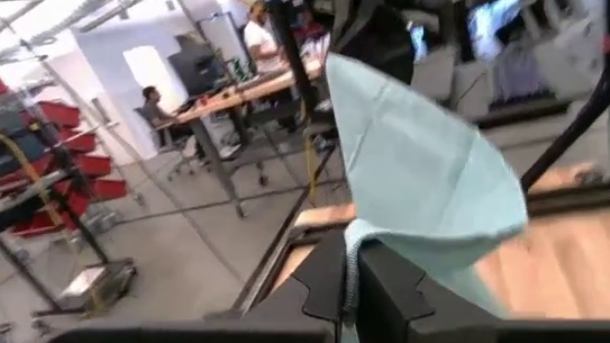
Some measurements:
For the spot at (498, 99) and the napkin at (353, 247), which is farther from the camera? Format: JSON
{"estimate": "spot at (498, 99)"}
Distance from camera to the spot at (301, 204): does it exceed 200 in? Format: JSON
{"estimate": false}
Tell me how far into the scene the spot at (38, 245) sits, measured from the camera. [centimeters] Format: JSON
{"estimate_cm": 413.2}
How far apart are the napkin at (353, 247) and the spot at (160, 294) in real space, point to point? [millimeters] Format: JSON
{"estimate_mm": 2899}
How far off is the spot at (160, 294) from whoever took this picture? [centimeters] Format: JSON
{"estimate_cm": 263.9}
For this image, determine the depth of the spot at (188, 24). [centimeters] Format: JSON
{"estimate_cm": 485.0}
